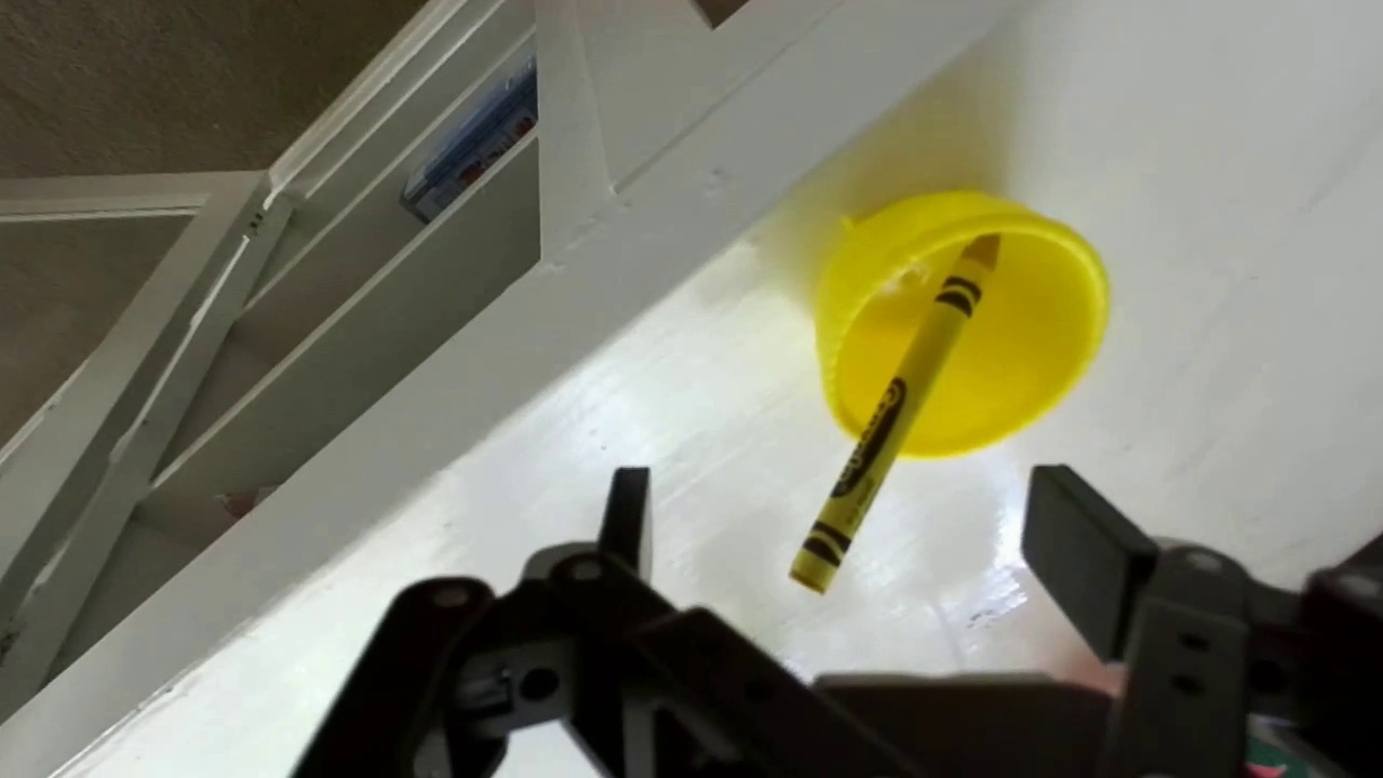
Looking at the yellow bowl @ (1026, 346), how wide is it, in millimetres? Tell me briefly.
The breadth of the yellow bowl @ (1026, 346) is about 57 mm.
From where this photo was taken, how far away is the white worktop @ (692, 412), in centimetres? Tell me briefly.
The z-distance from the camera to the white worktop @ (692, 412) is 20.3 cm.
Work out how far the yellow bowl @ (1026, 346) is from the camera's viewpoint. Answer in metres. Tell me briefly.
From the lens, the yellow bowl @ (1026, 346) is about 0.173 m away.
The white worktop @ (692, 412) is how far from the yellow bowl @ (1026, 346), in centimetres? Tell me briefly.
The 3D distance between the yellow bowl @ (1026, 346) and the white worktop @ (692, 412) comes to 8.0 cm.
